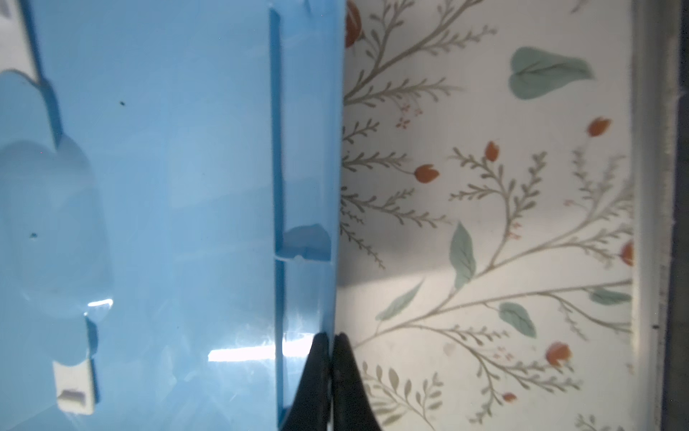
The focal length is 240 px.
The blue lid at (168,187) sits 103 millimeters from the camera.
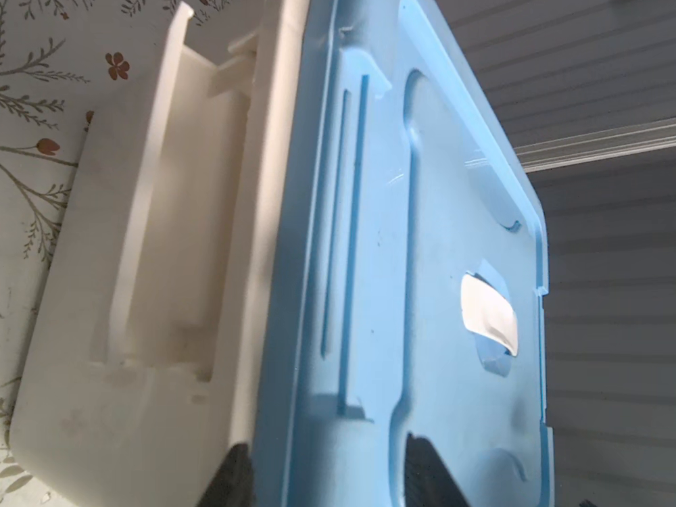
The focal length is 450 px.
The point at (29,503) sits 225 millimeters from the camera.
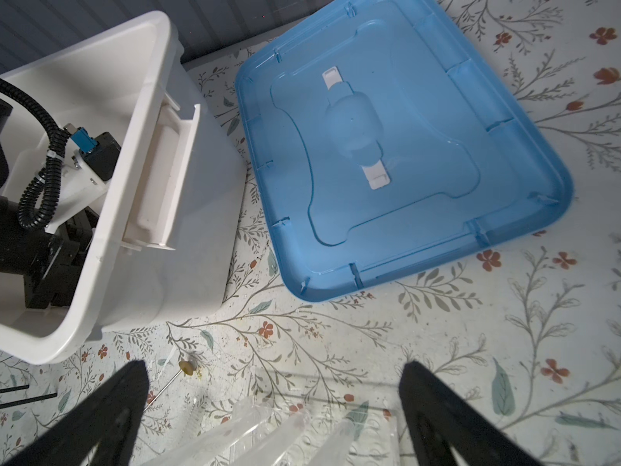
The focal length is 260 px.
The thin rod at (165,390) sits 282 millimeters from the camera.
